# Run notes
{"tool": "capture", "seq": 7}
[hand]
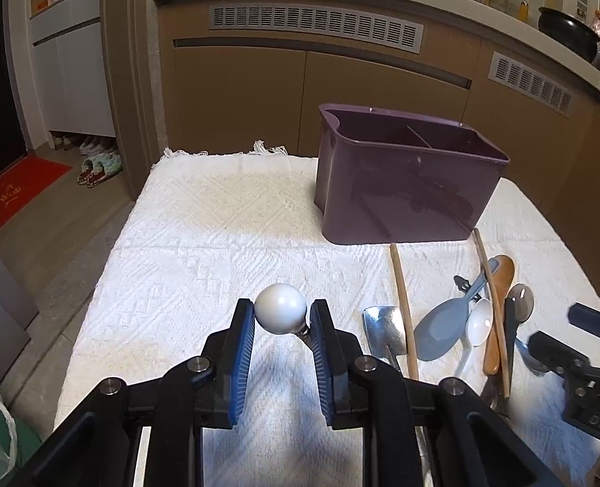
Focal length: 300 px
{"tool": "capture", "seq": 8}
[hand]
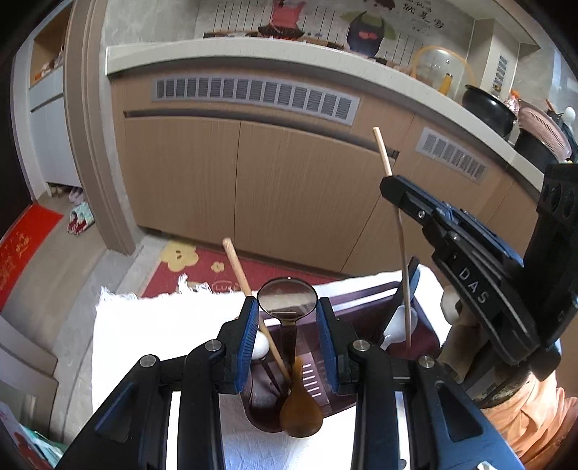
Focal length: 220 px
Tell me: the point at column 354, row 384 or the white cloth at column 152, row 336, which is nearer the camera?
The point at column 354, row 384.

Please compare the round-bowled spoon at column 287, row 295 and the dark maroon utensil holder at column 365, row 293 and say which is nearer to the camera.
The round-bowled spoon.

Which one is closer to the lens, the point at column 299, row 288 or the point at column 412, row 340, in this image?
The point at column 299, row 288.

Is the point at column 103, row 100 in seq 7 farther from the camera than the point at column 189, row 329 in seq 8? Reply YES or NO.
YES.

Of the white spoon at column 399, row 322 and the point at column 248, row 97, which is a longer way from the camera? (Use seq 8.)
The point at column 248, row 97.

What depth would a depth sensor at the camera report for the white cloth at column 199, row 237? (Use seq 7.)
264 millimeters.

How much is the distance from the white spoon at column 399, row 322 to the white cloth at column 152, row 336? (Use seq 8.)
284 millimeters.

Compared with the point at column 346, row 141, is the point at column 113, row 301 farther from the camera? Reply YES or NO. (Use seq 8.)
NO.

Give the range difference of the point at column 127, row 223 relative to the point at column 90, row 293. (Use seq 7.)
-478 millimeters.

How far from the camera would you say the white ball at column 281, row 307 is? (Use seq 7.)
114 millimeters.

